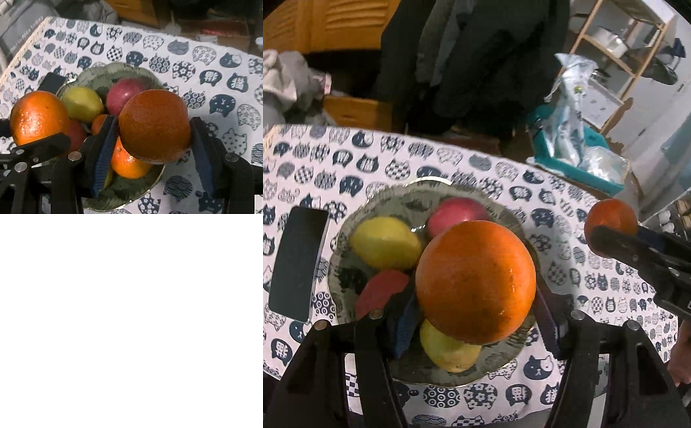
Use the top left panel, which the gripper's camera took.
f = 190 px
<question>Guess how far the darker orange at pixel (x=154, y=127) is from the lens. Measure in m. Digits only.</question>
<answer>0.10</answer>
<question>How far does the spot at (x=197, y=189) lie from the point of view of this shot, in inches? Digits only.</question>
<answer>9</answer>
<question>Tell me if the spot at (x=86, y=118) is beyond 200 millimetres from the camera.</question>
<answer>yes</answer>
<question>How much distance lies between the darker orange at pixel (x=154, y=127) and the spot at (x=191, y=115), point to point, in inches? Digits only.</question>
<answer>8</answer>
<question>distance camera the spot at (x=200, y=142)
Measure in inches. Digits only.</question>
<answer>4</answer>
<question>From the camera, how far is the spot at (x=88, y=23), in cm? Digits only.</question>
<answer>43</answer>
